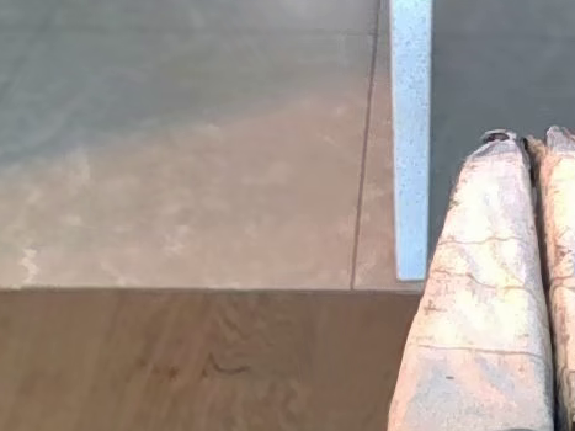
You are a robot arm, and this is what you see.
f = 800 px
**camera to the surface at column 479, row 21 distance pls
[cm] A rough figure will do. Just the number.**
146

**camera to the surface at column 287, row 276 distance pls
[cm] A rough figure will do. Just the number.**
108

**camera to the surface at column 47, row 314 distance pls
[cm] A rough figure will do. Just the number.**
107

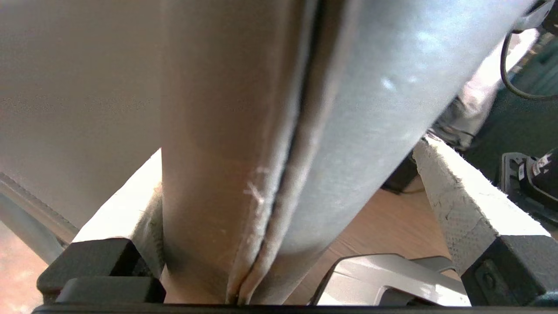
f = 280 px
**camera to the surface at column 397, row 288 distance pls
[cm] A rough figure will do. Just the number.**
54

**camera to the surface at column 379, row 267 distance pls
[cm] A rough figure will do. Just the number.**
57

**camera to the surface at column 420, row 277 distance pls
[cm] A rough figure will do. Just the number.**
57

